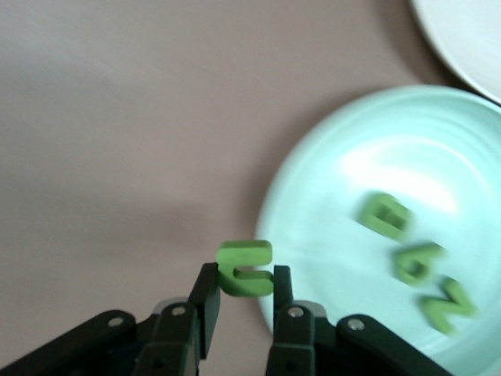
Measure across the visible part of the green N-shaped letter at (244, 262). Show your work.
Real size ≈ 2.2 cm
Opposite edges: (244, 240), (244, 296)
Apparent size = 296 − 240 = 56 px
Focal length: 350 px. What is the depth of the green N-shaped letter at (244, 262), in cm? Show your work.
Distance = focal length × real size ÷ apparent size = 350 × 2.2 ÷ 56 = 13.8 cm
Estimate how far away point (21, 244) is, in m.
0.206
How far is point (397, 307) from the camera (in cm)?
23.5
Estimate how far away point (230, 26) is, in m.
0.210
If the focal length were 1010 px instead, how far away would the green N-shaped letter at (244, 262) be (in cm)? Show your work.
Distance = focal length × real size ÷ apparent size = 1010 × 2.2 ÷ 56 = 39.7 cm
